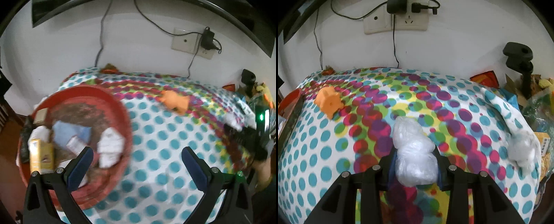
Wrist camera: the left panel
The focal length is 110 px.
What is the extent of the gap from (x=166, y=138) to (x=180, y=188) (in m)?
0.113

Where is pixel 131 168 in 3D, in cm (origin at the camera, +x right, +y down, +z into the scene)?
(-1.1, 9.8, 18.3)

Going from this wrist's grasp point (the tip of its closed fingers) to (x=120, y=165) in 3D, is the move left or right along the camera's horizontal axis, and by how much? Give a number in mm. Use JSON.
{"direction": "left", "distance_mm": 27}

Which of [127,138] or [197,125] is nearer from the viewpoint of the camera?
[127,138]

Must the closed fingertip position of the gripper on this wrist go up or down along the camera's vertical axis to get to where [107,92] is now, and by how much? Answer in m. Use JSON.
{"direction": "up", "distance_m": 0.098}

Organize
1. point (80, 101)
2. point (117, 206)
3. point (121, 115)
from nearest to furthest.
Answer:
1. point (117, 206)
2. point (121, 115)
3. point (80, 101)

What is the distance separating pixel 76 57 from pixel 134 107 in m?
0.347

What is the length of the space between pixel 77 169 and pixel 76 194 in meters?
0.144

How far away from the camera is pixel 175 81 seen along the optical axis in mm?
368

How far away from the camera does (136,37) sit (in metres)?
0.286

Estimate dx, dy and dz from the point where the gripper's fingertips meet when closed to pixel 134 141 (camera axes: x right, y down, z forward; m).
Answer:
(-0.006, 0.016, 0.090)

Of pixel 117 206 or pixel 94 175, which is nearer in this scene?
pixel 117 206

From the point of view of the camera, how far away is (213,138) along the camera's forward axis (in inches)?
8.79

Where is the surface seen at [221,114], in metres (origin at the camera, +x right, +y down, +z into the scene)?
(0.282, -0.006, 0.275)

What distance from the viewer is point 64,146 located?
180 mm

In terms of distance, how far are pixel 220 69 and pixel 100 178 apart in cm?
55.1

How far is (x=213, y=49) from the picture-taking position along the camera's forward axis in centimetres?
23.8

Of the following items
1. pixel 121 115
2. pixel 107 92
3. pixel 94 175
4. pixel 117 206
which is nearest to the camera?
pixel 117 206

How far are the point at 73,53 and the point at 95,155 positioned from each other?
419 millimetres

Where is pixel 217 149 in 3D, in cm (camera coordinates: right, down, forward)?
(20.1, 8.2, 20.3)

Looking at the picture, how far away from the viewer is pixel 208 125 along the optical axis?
0.816ft

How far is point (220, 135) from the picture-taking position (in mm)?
227

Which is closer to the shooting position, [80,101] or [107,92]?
[107,92]

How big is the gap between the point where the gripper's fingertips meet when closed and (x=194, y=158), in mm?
73

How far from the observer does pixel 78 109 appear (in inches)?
10.60

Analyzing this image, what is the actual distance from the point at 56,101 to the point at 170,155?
36.1cm

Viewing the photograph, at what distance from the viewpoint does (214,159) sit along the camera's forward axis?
18.8 centimetres
